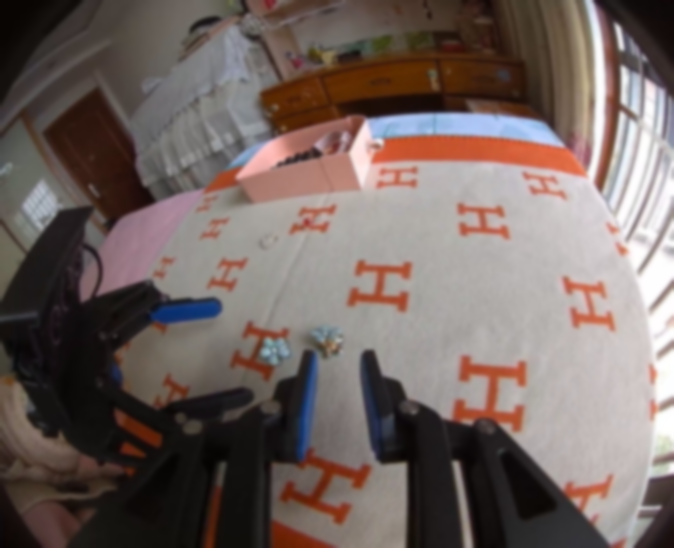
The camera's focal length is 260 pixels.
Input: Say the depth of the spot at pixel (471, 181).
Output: 23.1 centimetres.
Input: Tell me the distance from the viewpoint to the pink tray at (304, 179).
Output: 28.6 centimetres.
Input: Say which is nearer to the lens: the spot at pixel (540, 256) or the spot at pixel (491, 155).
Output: The spot at pixel (540, 256).
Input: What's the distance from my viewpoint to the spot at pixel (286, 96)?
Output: 94.0 centimetres.
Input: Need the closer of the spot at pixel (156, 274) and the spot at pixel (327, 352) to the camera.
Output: The spot at pixel (327, 352).
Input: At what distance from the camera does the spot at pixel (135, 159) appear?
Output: 207.7 centimetres.
